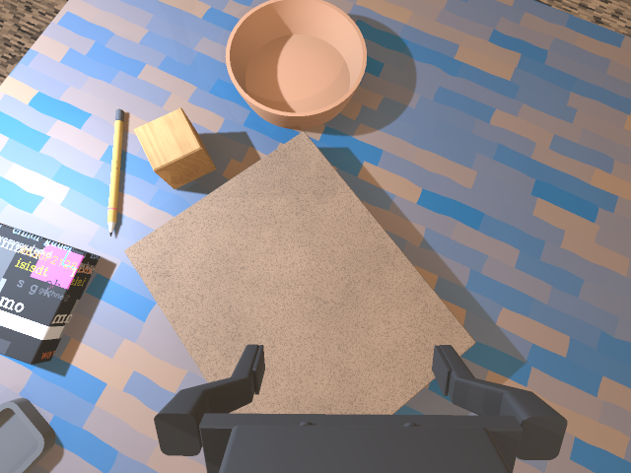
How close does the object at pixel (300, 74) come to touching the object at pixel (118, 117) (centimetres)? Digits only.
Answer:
12.8
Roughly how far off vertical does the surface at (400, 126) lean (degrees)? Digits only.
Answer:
90
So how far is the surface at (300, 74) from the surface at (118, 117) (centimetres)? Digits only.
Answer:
20.6
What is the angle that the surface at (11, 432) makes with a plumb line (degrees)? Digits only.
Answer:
90
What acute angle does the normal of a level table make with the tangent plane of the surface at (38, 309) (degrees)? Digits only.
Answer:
90
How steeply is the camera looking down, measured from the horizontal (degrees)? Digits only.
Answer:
77
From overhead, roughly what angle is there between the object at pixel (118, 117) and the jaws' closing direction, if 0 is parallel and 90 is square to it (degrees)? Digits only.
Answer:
87
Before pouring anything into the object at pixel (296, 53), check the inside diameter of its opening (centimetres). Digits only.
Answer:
13.9
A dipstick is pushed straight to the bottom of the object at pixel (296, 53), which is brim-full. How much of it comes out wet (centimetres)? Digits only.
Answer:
3.8
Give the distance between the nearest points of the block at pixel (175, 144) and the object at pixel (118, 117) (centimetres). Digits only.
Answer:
3.6
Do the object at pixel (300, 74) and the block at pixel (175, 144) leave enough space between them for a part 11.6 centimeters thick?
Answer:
no
